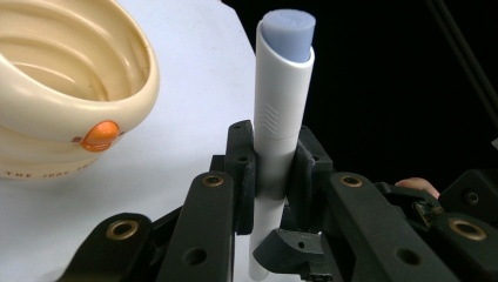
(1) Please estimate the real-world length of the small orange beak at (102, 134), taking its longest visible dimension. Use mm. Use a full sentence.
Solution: Along its longest axis, the small orange beak at (102, 134) measures 21 mm.
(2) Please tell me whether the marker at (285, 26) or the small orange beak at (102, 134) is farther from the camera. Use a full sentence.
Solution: In terms of distance to the camera, between the marker at (285, 26) and the small orange beak at (102, 134) the larger belongs to the small orange beak.
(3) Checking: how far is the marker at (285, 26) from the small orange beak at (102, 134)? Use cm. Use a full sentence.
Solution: Going straight from the marker at (285, 26) to the small orange beak at (102, 134) covers 10.9 cm.
